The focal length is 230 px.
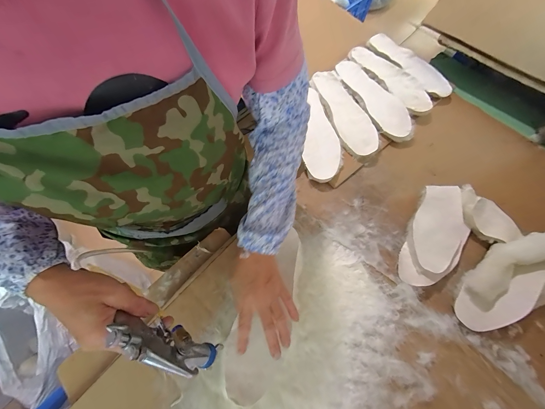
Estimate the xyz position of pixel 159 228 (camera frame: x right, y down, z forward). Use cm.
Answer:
(-18.7, 4.0, 38.1)

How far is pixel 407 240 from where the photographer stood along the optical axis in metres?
0.472

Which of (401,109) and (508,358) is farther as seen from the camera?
(401,109)

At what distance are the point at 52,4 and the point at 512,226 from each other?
0.745 metres

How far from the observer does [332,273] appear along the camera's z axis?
1.403ft

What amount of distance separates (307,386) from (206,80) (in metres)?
0.440

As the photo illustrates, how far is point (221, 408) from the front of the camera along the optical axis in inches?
13.68

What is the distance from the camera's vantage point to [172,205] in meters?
0.291

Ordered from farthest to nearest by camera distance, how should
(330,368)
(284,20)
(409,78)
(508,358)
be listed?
(409,78) > (508,358) > (330,368) > (284,20)

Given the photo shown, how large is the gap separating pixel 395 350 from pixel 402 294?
9.0cm

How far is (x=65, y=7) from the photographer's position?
126 mm

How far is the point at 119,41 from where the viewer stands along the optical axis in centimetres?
14.9

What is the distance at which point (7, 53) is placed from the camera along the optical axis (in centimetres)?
13.1

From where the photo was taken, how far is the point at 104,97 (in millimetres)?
163

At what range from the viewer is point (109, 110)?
0.168 metres

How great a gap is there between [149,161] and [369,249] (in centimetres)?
43.8

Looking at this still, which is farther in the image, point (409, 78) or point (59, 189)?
point (409, 78)

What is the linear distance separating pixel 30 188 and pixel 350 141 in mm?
544

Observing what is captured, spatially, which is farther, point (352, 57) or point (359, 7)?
point (359, 7)

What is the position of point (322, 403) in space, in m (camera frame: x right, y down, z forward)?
(0.077, 0.305, 0.352)

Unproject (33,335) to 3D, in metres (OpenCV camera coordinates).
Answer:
(-0.990, 0.541, 0.950)

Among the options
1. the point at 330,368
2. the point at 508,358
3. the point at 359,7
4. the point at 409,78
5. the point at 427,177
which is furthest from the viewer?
the point at 359,7

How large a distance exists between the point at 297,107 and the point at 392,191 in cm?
35.0
